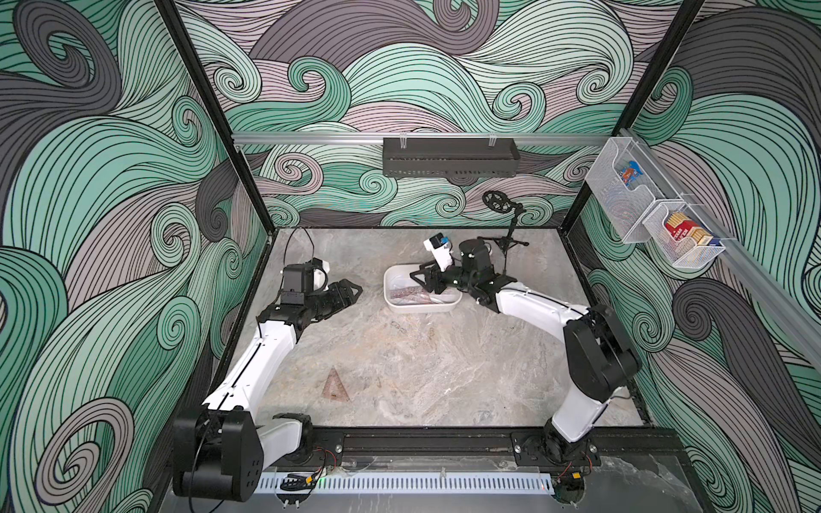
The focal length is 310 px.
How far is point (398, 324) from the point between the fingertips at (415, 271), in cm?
20.3
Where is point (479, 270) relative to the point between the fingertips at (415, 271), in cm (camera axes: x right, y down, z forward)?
13.8, -1.1, -16.8
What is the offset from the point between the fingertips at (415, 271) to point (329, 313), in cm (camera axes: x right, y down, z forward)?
-21.4, 9.6, -11.9
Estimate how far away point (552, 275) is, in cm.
109.9
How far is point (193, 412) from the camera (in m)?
0.41
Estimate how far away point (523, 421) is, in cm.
79.9
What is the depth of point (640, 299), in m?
0.89
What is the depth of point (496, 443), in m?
0.76
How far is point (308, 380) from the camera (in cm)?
86.1
